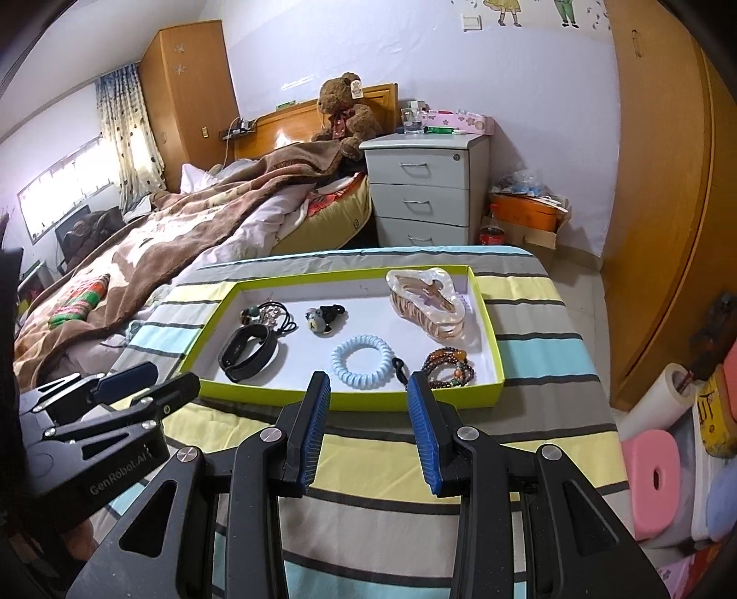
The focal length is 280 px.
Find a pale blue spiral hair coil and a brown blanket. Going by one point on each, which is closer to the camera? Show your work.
Pale blue spiral hair coil: pixel (359, 381), depth ≈ 22.4 cm
Brown blanket: pixel (147, 252), depth ≈ 70.4 cm
Compare the depths: 22.4 < 70.4
Closer to the camera: pale blue spiral hair coil
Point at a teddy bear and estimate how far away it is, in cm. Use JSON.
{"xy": [354, 123], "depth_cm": 96.8}
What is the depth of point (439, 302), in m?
0.24
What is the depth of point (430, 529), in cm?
13.2
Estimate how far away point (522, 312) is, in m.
0.26
